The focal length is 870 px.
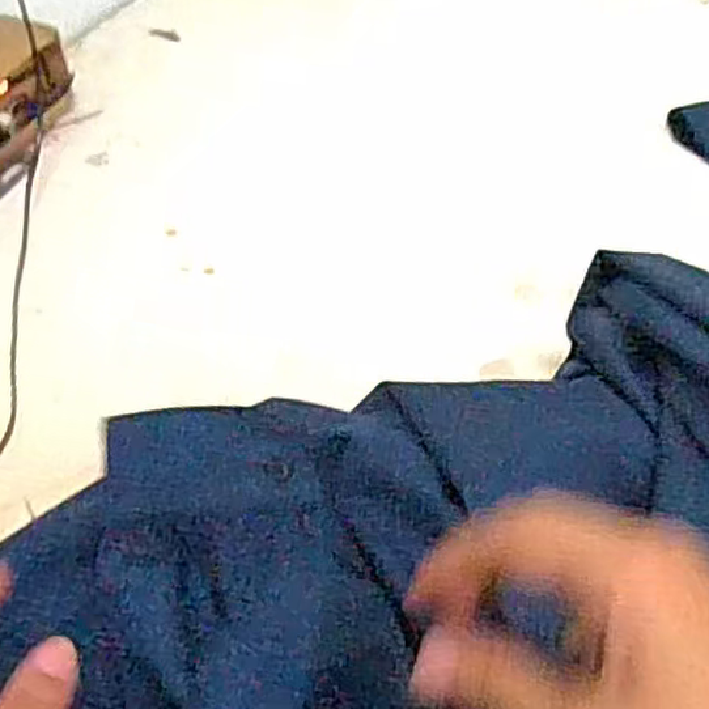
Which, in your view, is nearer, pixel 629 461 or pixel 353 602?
pixel 353 602

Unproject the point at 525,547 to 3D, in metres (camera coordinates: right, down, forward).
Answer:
(0.054, 0.061, 0.281)

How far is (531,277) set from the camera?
0.618m

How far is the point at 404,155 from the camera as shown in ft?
2.460

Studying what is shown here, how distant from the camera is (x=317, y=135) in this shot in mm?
776

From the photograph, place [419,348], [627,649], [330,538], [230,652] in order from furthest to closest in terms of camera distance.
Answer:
[419,348] > [330,538] > [230,652] > [627,649]

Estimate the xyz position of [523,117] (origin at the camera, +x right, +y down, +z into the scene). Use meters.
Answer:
(0.153, -0.216, 0.785)

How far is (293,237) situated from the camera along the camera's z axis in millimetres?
673

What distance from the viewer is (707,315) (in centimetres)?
52.1

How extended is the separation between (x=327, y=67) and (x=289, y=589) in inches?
23.28

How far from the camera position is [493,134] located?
0.765 meters

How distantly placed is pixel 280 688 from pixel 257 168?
46.6cm

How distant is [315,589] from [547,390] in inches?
7.29

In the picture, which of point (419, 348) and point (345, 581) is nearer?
point (345, 581)

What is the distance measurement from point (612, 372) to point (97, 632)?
311 mm

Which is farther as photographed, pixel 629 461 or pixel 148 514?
pixel 629 461

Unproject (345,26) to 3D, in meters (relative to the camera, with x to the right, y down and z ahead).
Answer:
(-0.009, -0.351, 0.918)

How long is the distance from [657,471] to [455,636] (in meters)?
0.217

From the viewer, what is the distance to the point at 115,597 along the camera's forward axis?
0.388 m

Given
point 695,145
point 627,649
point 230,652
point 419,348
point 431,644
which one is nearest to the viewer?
point 627,649

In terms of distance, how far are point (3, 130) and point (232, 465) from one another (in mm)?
437

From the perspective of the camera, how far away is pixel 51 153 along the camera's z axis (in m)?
0.734

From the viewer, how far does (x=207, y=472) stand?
437mm
